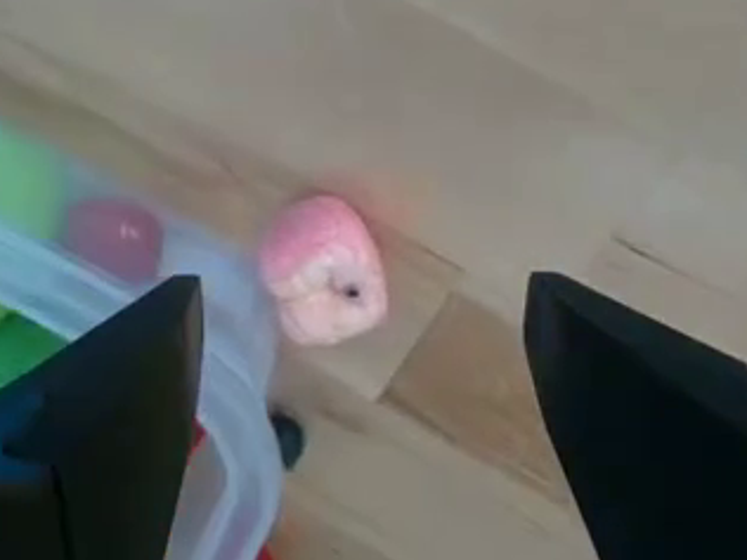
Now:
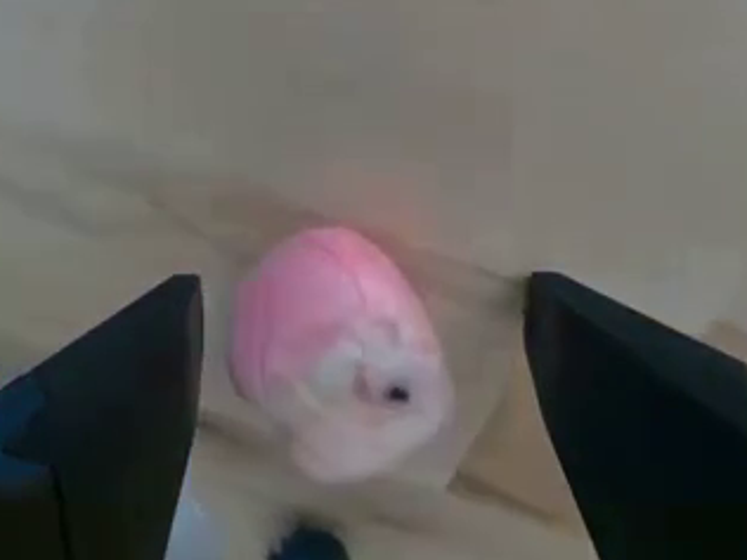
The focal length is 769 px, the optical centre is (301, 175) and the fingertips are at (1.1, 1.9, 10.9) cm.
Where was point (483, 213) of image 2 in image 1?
[429, 208]
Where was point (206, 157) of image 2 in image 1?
[257, 136]
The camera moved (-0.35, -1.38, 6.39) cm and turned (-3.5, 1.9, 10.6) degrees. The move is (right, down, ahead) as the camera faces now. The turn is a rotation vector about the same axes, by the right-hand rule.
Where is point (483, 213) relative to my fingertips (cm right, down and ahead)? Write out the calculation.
Match in image 1: (429, 208)
Lens distortion: small
Without the rotation = (429, 208) rotated by (3.5, -1.9, -10.6) degrees = (403, 140)
Shift in x = 403 - 483 = -80 px
Pixels from centre = 403 - 301 = 102 px
Depth = (focal length × move right - pixels from centre × move ahead) / shift = (769 × (-0.35) - 102 × 6.39) / (-80) = (-269.15 - 651.78) / (-80) = -920.93 / (-80) = 11.5 cm
Right of the camera = (x - centre x) × depth / focal length = (483 - 301) × 11.5 / 769 = 2.7 cm
Down from the camera = (y - centre y) × depth / focal length = (213 - 175) × 11.5 / 769 = 0.6 cm
From the fingertips = (right, down, depth) - fingertips = (2.7, 0.6, 11.5) - (1.1, 1.9, 10.9) = (1.6, -1.3, 0.6) cm
Between the fingers? maybe
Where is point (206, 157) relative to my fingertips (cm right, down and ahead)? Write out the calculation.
Match in image 1: (257, 136)
Lens distortion: small
Without the rotation = (257, 136) rotated by (3.5, -1.9, -10.6) degrees = (220, 100)
Shift in y = 100 - 157 = -57 px
Pixels from centre = 100 - 175 = -75 px
Depth = (focal length × move down - pixels from centre × move ahead) / shift = (769 × (-1.38) - (-75) × 6.39) / (-57) = (-1061.22 - (-479.25)) / (-57) = -581.97 / (-57) = 10.2 cm
Right of the camera = (x - centre x) × depth / focal length = (206 - 301) × 10.2 / 769 = -1.3 cm
Down from the camera = (y - centre y) × depth / focal length = (157 - 175) × 10.2 / 769 = -0.2 cm
From the fingertips = (right, down, depth) - fingertips = (-1.3, -0.2, 10.2) - (1.1, 1.9, 10.9) = (-2.4, -2.1, -0.7) cm
Between the fingers? no
